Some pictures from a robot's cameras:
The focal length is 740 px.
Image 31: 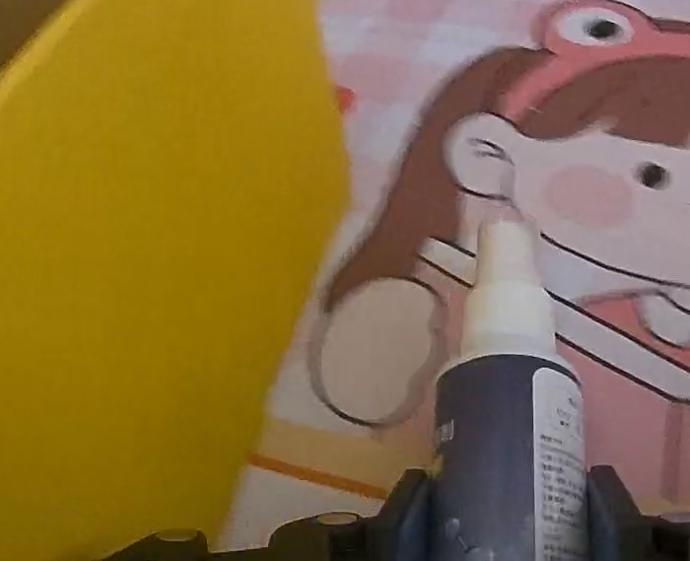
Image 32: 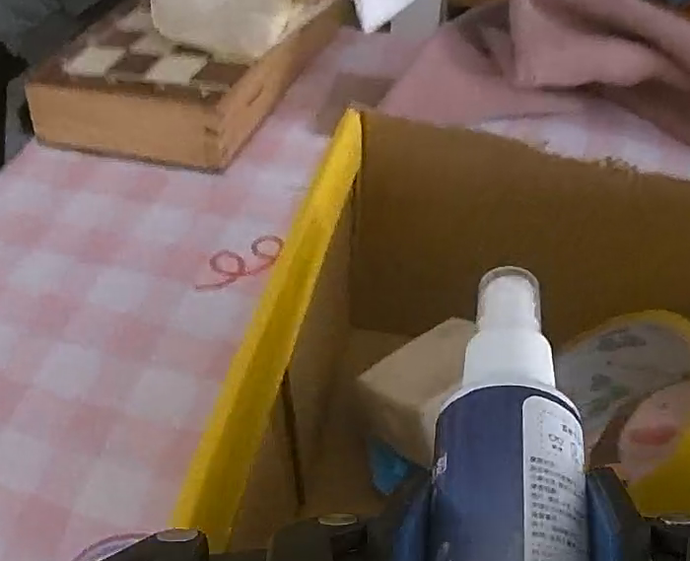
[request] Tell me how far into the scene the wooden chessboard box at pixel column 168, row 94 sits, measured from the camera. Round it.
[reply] 40 centimetres
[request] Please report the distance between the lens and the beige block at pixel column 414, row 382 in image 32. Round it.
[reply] 25 centimetres
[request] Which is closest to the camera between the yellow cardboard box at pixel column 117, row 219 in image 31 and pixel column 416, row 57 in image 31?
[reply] the yellow cardboard box at pixel column 117, row 219 in image 31
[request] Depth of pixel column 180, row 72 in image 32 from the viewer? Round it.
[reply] 42 centimetres
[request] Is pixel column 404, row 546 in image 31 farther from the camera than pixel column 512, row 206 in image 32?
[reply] no
